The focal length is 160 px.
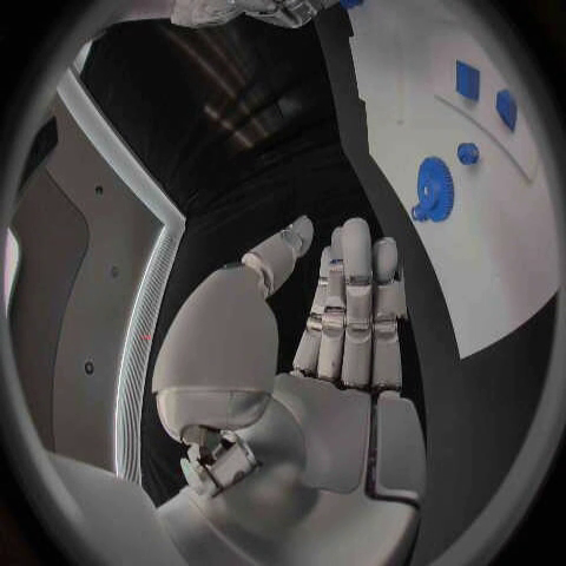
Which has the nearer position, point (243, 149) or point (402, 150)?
point (402, 150)

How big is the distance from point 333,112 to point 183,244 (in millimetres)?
1521

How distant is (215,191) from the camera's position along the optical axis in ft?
4.223

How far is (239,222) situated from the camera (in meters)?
1.036

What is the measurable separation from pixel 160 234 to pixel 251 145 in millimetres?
1034

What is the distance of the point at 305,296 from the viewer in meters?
0.696

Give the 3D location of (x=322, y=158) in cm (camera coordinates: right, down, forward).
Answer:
(24.7, -66.8, 93.8)

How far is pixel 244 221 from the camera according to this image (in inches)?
40.28

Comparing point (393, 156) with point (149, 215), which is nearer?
point (393, 156)

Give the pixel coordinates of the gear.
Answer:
(433, 190)

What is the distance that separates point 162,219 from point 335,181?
1490mm

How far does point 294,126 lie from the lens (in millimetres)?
948

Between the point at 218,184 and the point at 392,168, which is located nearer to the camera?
the point at 392,168

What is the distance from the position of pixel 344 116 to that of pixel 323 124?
0.780 meters

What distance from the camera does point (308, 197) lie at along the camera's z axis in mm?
870

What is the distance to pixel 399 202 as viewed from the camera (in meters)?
0.225

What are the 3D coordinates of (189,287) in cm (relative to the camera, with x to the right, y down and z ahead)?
(-71.0, 2.6, 105.5)

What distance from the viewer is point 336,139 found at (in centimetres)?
90.7
